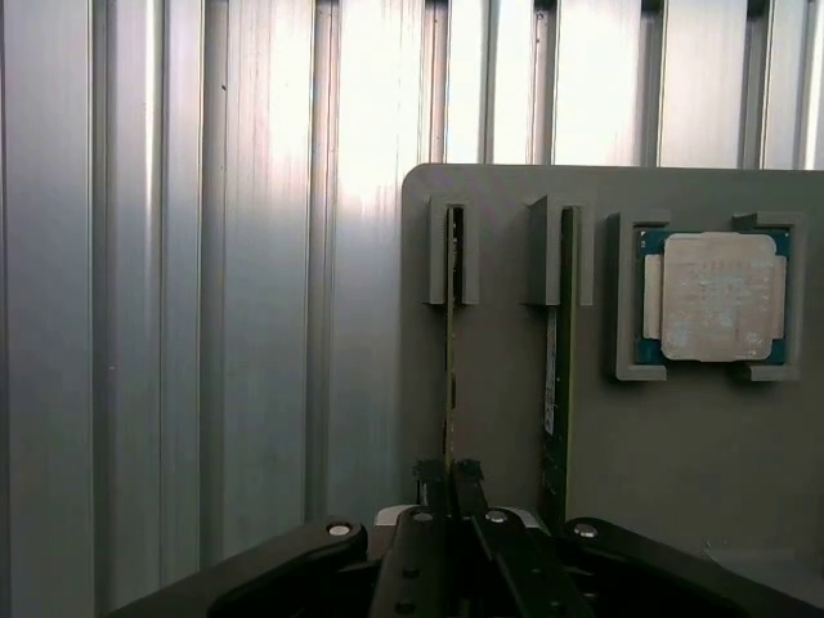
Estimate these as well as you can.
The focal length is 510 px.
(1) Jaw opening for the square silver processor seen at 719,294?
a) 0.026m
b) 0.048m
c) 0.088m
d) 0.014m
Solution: b) 0.048m
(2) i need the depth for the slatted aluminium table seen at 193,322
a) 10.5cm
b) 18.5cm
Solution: b) 18.5cm
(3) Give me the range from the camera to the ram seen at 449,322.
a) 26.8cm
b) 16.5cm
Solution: b) 16.5cm
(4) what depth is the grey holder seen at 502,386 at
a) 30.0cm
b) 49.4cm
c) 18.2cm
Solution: c) 18.2cm
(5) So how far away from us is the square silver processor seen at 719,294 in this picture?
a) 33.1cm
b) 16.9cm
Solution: b) 16.9cm
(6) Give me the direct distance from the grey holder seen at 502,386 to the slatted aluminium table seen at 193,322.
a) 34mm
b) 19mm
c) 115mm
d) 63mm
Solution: c) 115mm
